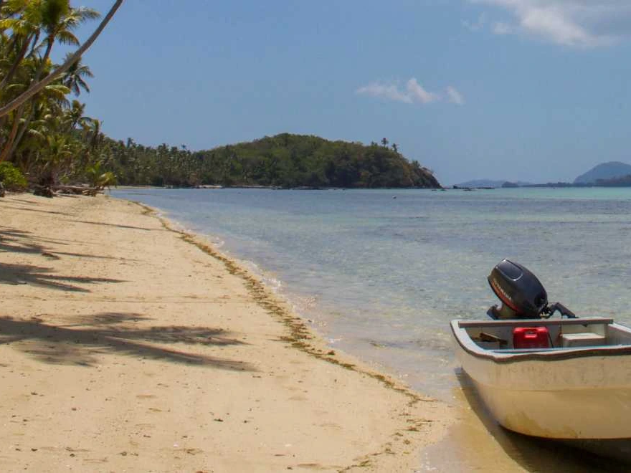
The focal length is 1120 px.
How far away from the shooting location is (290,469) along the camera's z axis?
5545 millimetres

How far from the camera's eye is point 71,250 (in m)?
19.7

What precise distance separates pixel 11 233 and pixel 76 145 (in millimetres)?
60312

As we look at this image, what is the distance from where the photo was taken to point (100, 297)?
12.5 meters

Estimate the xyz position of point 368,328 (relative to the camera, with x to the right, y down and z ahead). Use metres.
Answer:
(0.58, 0.97, 11.91)

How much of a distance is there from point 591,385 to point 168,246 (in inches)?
683

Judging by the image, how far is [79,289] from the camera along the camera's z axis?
1308 cm

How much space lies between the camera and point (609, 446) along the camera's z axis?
5.90 m

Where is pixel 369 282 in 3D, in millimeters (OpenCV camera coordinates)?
(857, 717, 17517)

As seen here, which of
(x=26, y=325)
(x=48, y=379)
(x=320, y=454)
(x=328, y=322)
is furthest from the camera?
(x=328, y=322)

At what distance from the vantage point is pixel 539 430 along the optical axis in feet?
20.5

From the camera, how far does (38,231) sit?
24.5 m

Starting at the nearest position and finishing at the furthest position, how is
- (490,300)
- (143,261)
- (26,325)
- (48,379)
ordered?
(48,379) → (26,325) → (490,300) → (143,261)

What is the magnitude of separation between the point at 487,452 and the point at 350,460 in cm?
96

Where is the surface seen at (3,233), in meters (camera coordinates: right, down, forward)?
(-5.63, -0.05, 22.13)

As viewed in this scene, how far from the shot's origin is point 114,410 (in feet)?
21.2

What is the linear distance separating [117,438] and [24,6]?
28.6m

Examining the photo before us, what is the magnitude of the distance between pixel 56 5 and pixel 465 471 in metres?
31.8

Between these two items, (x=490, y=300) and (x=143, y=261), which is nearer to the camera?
(x=490, y=300)

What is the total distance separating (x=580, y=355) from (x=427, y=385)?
9.72ft

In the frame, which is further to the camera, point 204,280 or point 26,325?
point 204,280

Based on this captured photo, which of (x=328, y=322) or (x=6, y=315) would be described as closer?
(x=6, y=315)

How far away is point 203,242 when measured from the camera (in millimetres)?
25851
